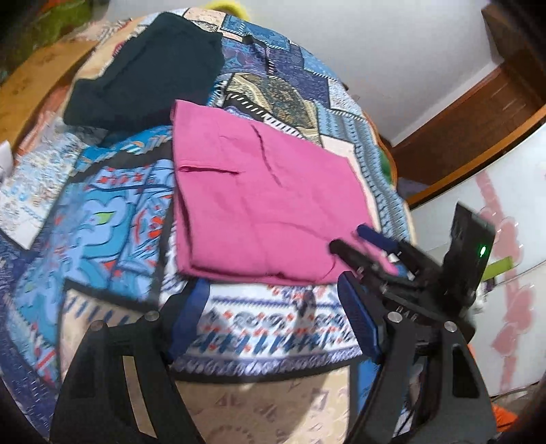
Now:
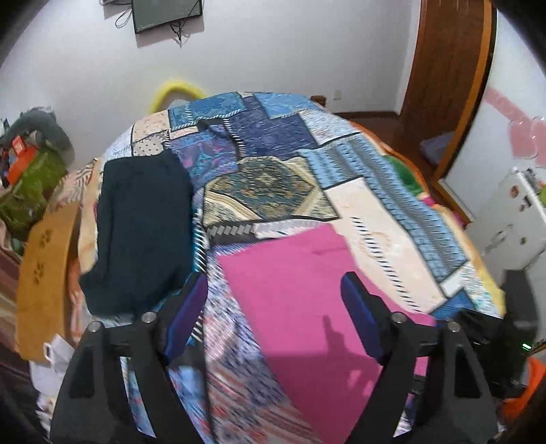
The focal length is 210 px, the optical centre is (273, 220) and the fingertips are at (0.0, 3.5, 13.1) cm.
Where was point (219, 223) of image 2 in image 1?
[240, 94]
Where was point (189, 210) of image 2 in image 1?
[213, 81]
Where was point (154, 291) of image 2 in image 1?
[152, 114]
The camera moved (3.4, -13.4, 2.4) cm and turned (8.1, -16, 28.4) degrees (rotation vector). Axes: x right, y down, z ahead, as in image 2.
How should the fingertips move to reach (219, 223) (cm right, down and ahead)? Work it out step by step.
Match in image 1: (240, 94)
Lens distortion: too large to triangulate
Estimated depth: about 30.6 cm
Right of the camera: about -8.1 cm
Down from the camera: about 0.5 cm
From the fingertips = (right, down, depth) - fingertips = (-8.1, 0.5, 30.6) - (0.0, 3.5, 13.1) = (-8.1, -3.0, 17.5) cm
Would closing now pinch that exact spot? no
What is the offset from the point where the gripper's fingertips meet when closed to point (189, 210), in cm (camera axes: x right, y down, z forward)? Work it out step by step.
Match in image 1: (213, 81)
Lens distortion: too large to triangulate
Estimated depth: about 33.1 cm
Right of the camera: about -14.1 cm
Down from the camera: about -1.5 cm
From the fingertips = (right, down, depth) - fingertips = (-14.1, -1.5, 33.1) - (0.0, 3.5, 13.1) = (-14.1, -5.0, 20.0) cm
Would closing now pinch that exact spot? no
